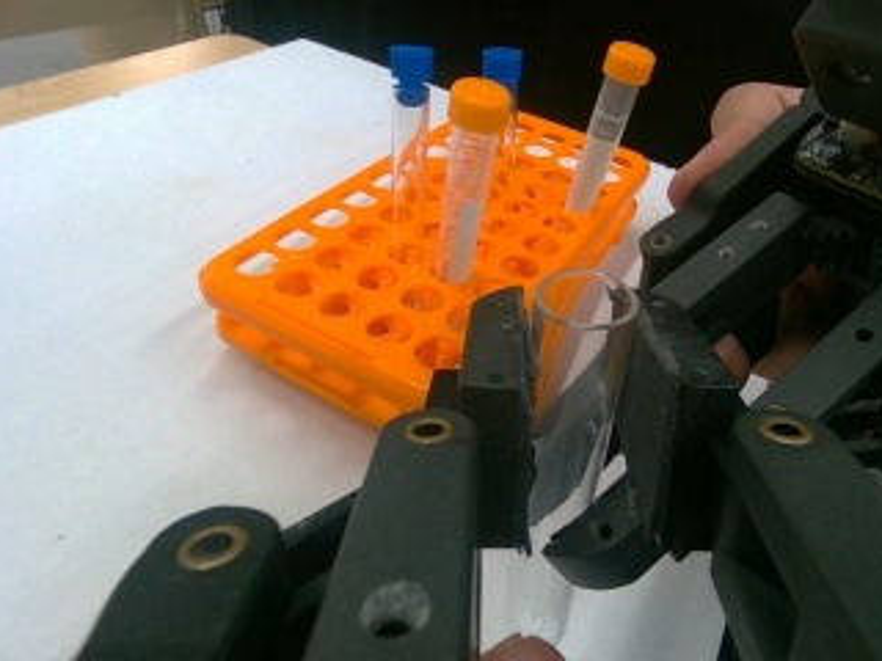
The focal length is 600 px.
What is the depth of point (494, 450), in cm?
8.0
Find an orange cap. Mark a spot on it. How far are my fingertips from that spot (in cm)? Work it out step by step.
Where the fingertips would meet: pixel (562, 341), depth ≈ 11.2 cm
Orange cap: pixel (478, 97), depth ≈ 19.9 cm
Ahead = object depth - fingertip depth = 19.9 - 11.2 = 8.7 cm
Right of the fingertips ≈ -2.0 cm
Down from the fingertips ≈ -7.9 cm
Total distance = √(ahead² + right² + down²) = √(8.7² + (-2.0)² + (-7.9)²) = 11.9 cm
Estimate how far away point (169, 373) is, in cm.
25.9
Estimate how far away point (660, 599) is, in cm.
21.6
